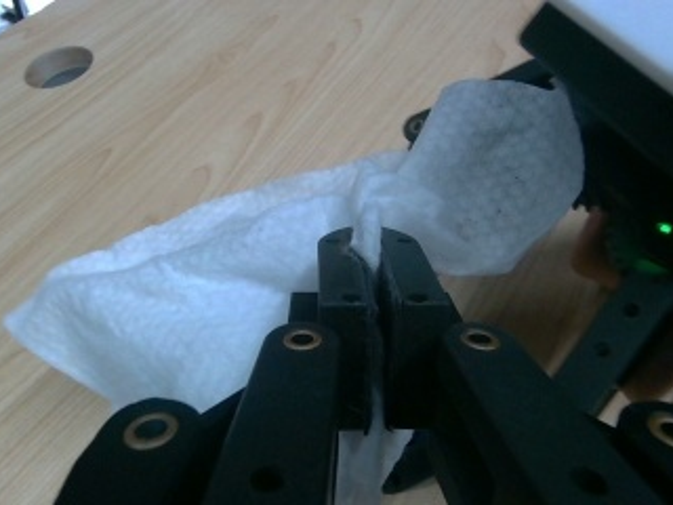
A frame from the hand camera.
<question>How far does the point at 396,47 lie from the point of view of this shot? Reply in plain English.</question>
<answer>The camera is separated from the point at 396,47 by 30.6 cm.</answer>
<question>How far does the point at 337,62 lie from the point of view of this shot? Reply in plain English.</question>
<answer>The camera is separated from the point at 337,62 by 30.1 cm.</answer>
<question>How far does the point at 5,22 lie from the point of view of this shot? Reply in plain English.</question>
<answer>The camera is separated from the point at 5,22 by 144.9 cm.</answer>
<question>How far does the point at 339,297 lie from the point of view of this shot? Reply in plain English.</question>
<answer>The camera is separated from the point at 339,297 by 7.9 cm.</answer>
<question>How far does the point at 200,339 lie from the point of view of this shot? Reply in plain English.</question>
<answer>The camera is separated from the point at 200,339 by 13.7 cm.</answer>
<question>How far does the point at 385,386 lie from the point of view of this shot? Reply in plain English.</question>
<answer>The camera is separated from the point at 385,386 by 8.1 cm.</answer>
